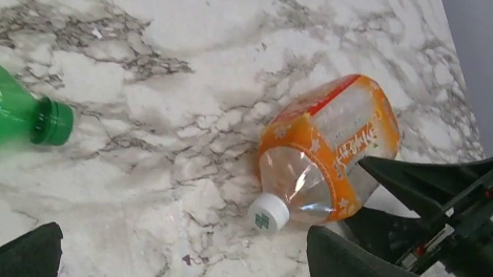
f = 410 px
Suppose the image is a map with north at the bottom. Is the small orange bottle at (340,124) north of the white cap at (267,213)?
No.
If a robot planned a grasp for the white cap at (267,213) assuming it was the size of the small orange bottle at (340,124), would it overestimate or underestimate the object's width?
Overestimate.
